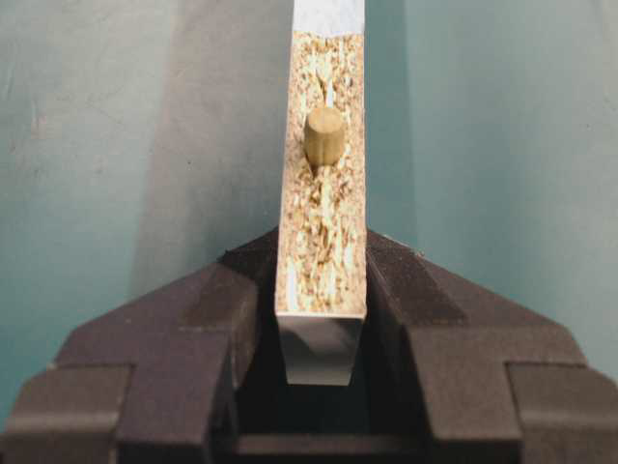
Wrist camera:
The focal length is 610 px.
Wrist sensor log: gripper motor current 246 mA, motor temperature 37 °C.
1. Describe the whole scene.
A narrow board with a speckled, chipboard-like edge runs down the middle of the view, with a short round wooden peg protruding from it. Dark, blocky gripper fingers sit on both sides of its lower end. The background is a plain blue-green and greyish surface with some faint marks.
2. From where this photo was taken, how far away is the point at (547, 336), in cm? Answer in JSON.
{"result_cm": 9.0}
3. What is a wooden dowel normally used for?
It is normally used to align and join pieces of wood, such as furniture panels.
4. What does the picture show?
A gripper's dark jaws are around a narrow board with a rough particleboard edge and a small wooden peg sticking out of it.
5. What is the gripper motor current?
246 mA
